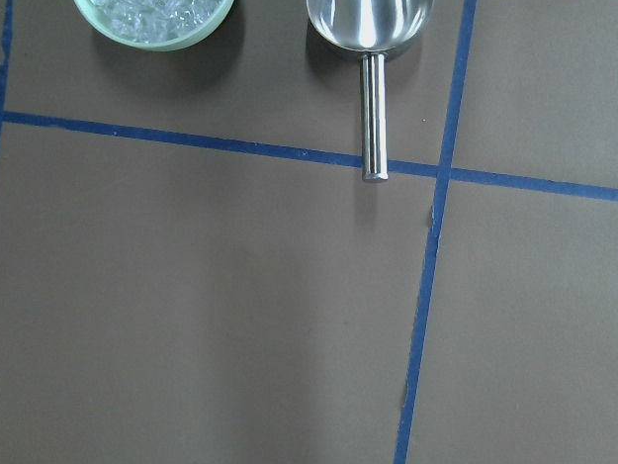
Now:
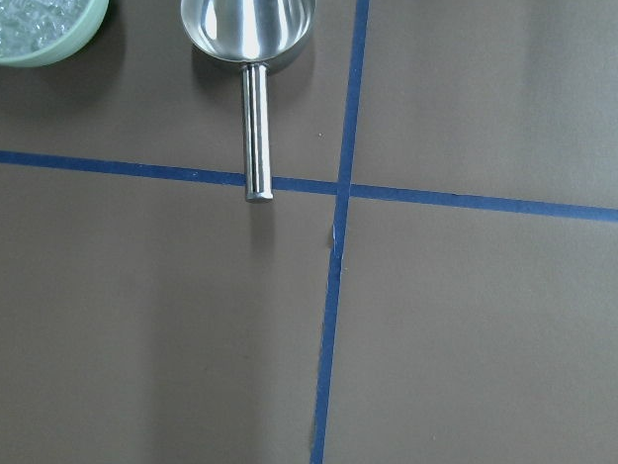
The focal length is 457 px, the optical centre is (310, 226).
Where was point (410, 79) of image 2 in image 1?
[514, 69]
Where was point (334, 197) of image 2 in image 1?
[435, 179]
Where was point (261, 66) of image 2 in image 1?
[380, 55]
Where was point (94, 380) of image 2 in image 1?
[209, 336]
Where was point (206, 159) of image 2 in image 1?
[315, 140]
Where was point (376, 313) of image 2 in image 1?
[469, 289]
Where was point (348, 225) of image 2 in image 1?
[447, 206]
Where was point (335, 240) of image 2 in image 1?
[434, 220]
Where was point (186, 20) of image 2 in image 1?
[310, 10]
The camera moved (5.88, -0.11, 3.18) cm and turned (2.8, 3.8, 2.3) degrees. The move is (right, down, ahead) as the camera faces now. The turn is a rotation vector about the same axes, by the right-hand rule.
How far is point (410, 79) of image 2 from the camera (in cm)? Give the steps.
In image 1: (514, 69)
Lens distortion: small
With the camera's turn undone = (514, 69) rotated by (-2.8, -3.8, -2.3) degrees = (470, 90)
Disparity in x = 470 − 410 = 60 px
Pixels from centre = 470 − 310 = 160 px
Depth = (focal length × move right − pixels from centre × move ahead) ÷ disparity = (457 × 5.88 − 160 × 3.18) ÷ 60 = (2687.16 − 508.8) ÷ 60 = 2178.36 ÷ 60 = 36.3 cm
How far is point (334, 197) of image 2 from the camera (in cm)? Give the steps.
In image 1: (435, 179)
Lens distortion: small
With the camera's turn undone = (435, 179) rotated by (-2.8, -3.8, -2.3) degrees = (401, 198)
Disparity in x = 401 − 334 = 67 px
Pixels from centre = 401 − 310 = 91 px
Depth = (focal length × move right − pixels from centre × move ahead) ÷ disparity = (457 × 5.88 − 91 × 3.18) ÷ 67 = (2687.16 − 289.38) ÷ 67 = 2397.78 ÷ 67 = 35.8 cm
